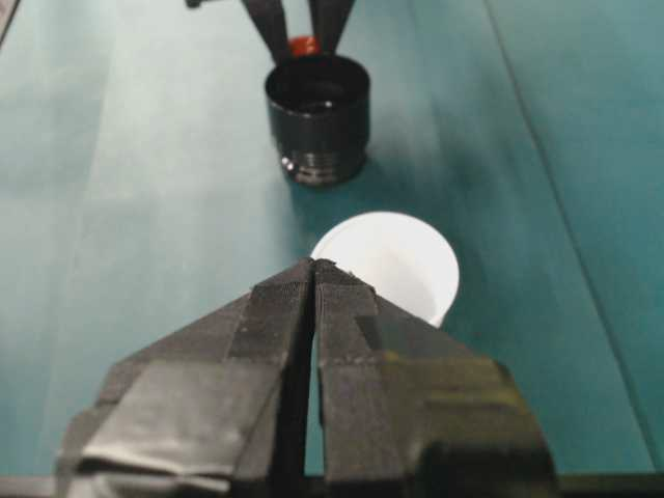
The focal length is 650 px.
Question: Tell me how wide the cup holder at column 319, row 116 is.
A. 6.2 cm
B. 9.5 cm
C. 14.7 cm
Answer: A

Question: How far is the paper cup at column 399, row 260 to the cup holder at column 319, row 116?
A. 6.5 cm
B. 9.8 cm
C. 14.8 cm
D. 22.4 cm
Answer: B

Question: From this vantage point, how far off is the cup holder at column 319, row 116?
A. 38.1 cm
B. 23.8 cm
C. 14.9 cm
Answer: A

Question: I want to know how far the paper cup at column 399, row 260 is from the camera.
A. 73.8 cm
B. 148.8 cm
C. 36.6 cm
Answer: C

